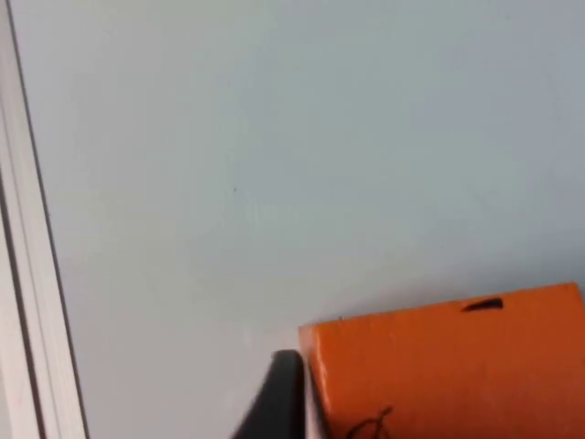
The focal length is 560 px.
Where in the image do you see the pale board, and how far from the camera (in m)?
[274, 164], 0.166 m

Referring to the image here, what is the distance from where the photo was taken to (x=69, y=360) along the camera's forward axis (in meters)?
0.151

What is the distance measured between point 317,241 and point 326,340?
6.4cm

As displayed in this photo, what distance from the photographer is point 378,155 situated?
170mm

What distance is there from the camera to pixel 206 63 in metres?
0.170

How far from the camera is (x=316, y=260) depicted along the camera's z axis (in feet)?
0.531

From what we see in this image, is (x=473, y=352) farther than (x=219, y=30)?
No

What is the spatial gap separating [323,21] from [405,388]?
0.121 m

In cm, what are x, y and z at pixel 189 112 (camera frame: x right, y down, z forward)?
(-3.1, -3.5, 16.6)

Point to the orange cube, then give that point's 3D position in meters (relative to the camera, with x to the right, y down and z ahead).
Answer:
[448,366], at (0.027, 0.025, 0.101)

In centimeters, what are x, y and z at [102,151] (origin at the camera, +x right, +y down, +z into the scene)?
(-5.5, -2.2, 16.2)

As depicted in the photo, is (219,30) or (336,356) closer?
(336,356)

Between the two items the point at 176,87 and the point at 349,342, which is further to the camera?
the point at 176,87

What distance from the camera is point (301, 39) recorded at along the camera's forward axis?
6.85 inches

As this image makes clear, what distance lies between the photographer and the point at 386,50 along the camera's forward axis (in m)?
0.176

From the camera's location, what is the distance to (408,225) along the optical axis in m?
0.166

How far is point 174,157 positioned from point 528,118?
11.0 centimetres

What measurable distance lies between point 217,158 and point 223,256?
2.9 centimetres

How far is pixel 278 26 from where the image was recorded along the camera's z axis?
17.4 cm
